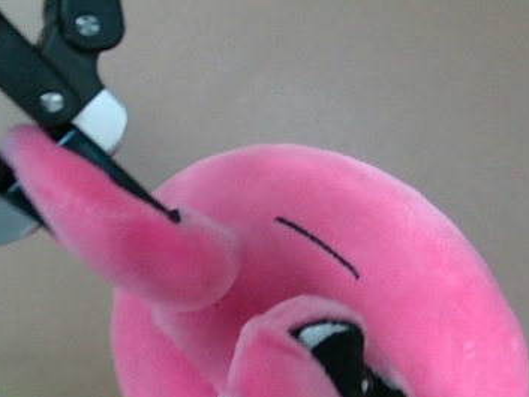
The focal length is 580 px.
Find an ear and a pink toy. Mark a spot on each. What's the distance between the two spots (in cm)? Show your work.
Ear: pixel (180, 265), depth: about 14.5 cm
Pink toy: pixel (313, 333), depth: about 12.9 cm
Difference across the image: about 3.7 cm
Depth difference = 14.5 - 12.9 = 1.6 cm
Distance = sqrt(difference across the image^2 + depth difference^2) = sqrt(3.7^2 + 1.6^2) = 4.0 cm
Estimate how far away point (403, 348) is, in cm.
17.7
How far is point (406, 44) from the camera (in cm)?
65.2
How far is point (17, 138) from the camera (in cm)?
13.5
